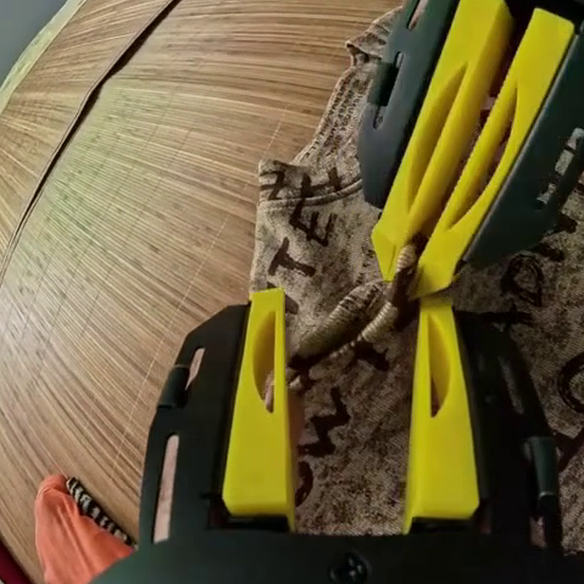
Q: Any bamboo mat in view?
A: yes
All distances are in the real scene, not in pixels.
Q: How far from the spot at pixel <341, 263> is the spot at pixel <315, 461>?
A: 6.0 inches
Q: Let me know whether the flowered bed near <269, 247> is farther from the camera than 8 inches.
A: not in frame
